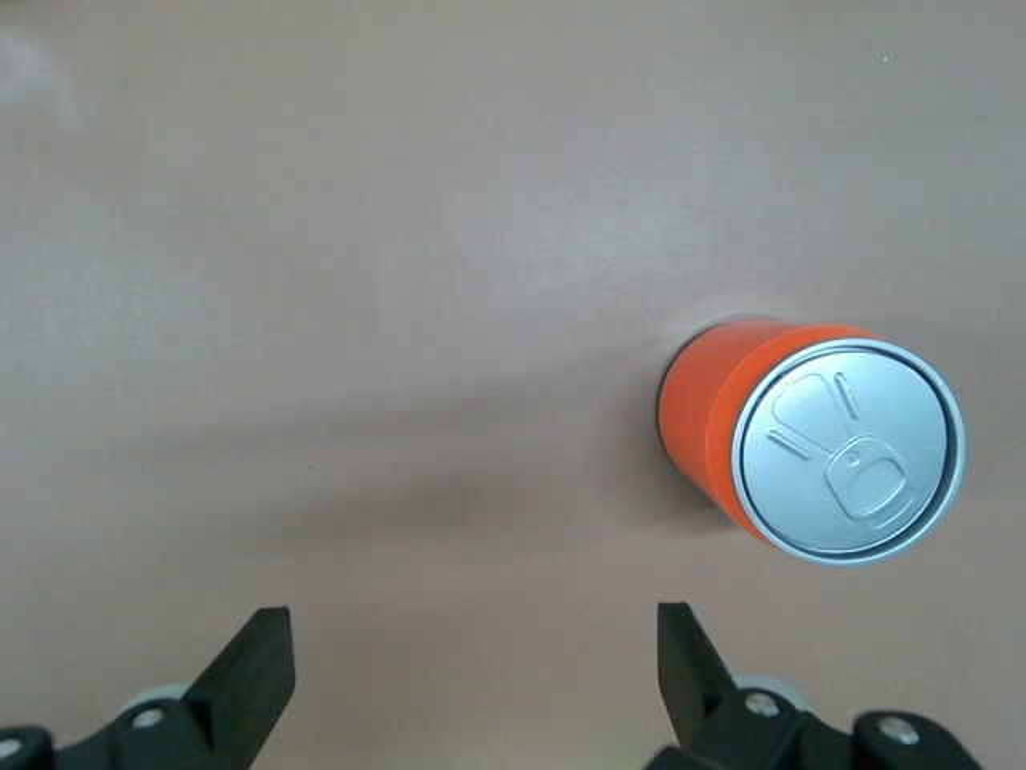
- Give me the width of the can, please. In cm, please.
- approximately 16.5 centimeters
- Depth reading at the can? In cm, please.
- approximately 43.7 centimeters
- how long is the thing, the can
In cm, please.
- approximately 25.0 centimeters
